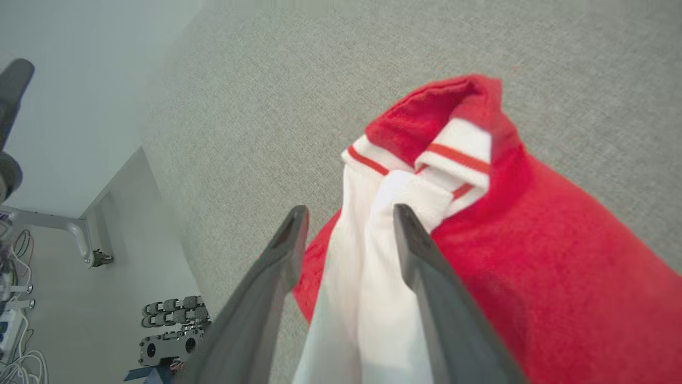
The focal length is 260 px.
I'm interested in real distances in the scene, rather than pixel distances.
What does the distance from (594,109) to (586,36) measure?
0.133ft

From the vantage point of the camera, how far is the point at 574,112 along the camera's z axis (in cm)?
10.2

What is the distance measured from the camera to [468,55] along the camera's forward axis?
14.4 cm

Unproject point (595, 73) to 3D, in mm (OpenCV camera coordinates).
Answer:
(105, -48, 103)

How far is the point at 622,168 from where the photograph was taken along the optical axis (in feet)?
0.28

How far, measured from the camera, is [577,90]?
0.10 m

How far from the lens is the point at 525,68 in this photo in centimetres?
12.2

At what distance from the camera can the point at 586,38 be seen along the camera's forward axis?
0.11 metres

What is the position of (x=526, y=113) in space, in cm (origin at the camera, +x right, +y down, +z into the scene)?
(8.2, -3.4, 11.3)

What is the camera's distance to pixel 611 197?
8.6cm

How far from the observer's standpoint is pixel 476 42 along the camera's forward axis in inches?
5.68

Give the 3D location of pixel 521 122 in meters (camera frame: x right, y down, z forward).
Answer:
(0.079, -0.030, 0.113)

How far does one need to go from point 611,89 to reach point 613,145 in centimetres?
2.5

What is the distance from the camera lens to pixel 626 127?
0.09 meters
